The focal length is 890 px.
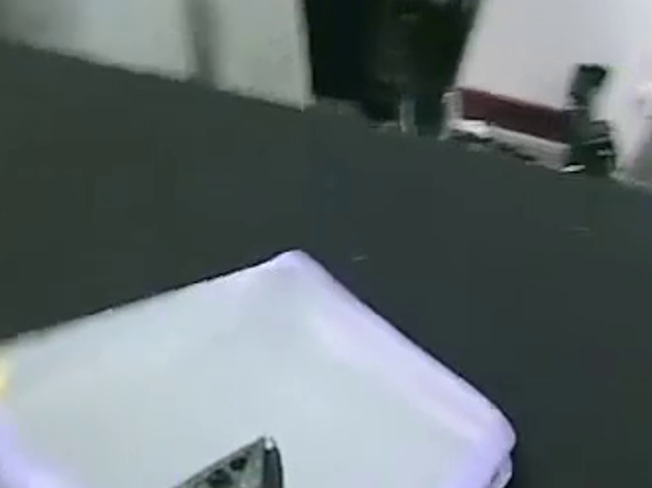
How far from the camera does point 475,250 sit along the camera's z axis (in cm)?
41.5

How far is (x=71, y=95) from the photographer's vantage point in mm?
468

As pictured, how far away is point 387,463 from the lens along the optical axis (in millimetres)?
322

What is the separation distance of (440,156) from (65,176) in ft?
0.608

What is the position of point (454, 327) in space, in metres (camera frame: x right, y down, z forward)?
(0.055, 0.036, 0.378)

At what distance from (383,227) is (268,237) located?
5.5cm

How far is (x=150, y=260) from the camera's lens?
387 millimetres

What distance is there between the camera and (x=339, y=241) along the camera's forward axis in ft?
1.345

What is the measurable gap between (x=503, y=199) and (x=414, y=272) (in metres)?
0.075

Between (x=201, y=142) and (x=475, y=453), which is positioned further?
(x=201, y=142)

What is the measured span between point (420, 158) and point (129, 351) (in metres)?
0.191

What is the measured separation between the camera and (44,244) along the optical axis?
387 millimetres

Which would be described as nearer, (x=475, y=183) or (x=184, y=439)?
(x=184, y=439)

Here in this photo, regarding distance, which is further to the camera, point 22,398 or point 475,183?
point 475,183

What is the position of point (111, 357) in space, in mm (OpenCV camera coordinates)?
(-82, 43, 343)

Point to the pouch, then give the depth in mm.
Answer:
[266, 414], 333 mm

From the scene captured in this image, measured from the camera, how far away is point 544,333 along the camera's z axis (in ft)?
1.251

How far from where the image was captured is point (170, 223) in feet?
1.332
